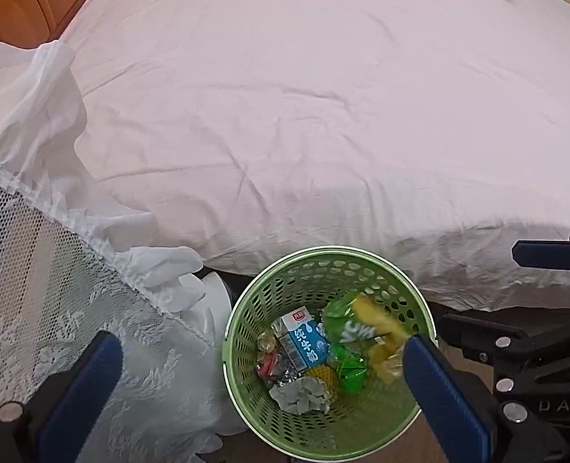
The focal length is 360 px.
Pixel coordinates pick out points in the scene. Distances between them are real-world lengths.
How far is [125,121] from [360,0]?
2.017 feet

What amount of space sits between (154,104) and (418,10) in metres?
0.674

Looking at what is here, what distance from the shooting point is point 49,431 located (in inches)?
2.34

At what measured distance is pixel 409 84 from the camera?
23.87 inches

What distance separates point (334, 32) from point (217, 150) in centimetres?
38.1

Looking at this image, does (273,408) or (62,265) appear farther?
(273,408)

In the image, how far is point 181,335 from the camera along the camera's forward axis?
36.7cm

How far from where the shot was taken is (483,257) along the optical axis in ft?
1.762

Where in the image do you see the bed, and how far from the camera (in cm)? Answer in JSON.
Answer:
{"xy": [327, 98], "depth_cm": 57.8}

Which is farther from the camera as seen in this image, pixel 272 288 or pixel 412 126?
pixel 412 126

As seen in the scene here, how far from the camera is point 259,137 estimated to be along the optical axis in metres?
0.537

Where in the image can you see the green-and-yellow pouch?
(355, 331)

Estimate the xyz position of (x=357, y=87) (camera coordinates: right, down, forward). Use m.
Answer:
(0.131, -0.256, 0.594)

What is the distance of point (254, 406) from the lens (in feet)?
1.386

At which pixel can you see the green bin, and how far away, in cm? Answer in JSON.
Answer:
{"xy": [236, 363], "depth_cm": 41.9}

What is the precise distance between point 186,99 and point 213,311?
351 millimetres

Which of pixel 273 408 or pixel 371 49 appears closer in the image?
pixel 273 408

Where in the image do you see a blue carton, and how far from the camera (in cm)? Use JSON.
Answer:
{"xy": [305, 343], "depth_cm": 60.8}

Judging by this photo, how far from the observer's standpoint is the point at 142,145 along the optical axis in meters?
0.522

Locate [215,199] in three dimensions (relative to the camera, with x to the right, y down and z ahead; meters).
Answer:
(-0.100, -0.046, 0.504)

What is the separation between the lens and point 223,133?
53.6cm
